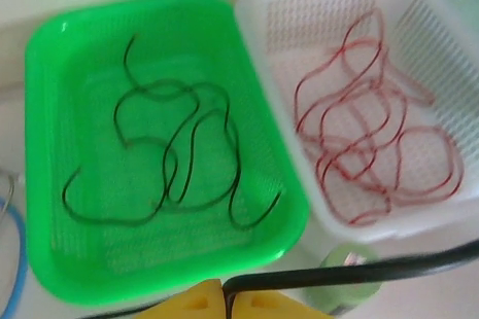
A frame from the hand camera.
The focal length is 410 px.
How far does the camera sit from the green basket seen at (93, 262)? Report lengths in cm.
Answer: Somewhere near 43.7 cm.
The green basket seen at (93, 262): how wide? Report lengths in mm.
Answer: 255 mm, roughly.
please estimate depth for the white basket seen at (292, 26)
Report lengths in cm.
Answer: The camera is 57.1 cm from the white basket seen at (292, 26).
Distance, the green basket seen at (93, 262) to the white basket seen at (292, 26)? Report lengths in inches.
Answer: Around 15.9 in.
